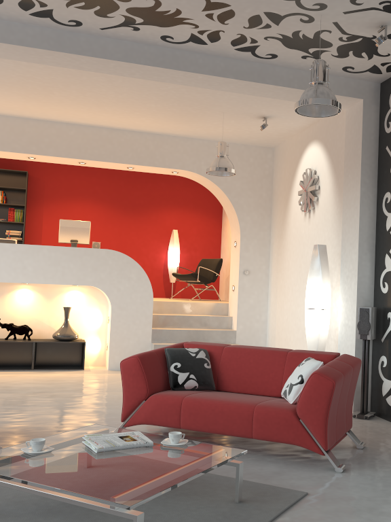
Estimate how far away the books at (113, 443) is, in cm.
358.6
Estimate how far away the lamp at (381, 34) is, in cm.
507.7
